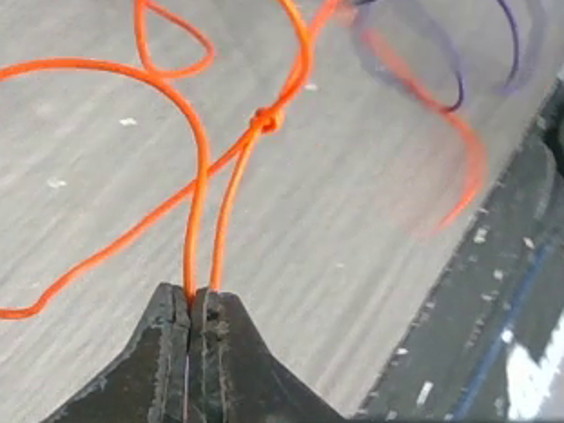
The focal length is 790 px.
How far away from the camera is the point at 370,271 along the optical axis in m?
0.361

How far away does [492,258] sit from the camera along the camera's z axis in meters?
0.437

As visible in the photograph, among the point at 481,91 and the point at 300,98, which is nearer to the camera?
the point at 300,98

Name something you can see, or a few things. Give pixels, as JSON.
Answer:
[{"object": "thin orange cable", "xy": [42, 77]}]

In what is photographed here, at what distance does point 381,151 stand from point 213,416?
29.2 cm

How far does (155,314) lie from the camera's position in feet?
0.399

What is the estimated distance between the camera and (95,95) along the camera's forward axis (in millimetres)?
253

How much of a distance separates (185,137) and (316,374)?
11.9cm

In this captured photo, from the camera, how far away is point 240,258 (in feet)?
0.987

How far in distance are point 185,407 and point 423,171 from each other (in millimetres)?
317

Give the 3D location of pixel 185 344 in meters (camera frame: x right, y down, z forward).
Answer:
(-0.014, 0.018, 0.109)

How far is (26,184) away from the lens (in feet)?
0.770

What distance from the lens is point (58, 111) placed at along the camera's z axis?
24.3cm

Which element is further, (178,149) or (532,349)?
(532,349)

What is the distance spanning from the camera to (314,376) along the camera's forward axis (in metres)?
0.333

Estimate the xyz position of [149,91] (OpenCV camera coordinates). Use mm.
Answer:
(-46, -41, 269)

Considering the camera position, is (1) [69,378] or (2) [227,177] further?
(2) [227,177]

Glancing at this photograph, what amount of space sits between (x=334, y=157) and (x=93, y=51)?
12.6cm
